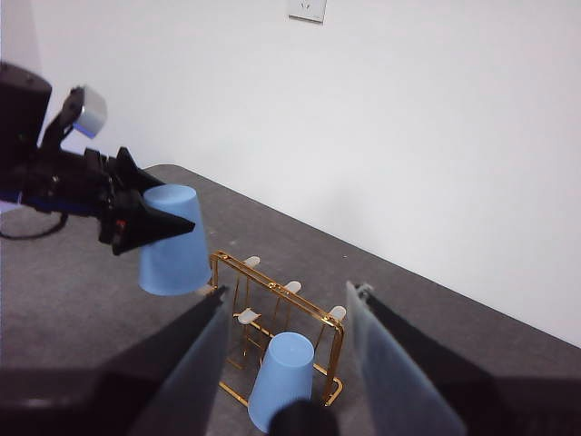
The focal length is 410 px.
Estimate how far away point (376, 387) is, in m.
0.11
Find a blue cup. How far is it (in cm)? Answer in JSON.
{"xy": [283, 381], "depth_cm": 47.9}
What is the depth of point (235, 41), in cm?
93.2
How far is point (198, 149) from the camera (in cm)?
112.3
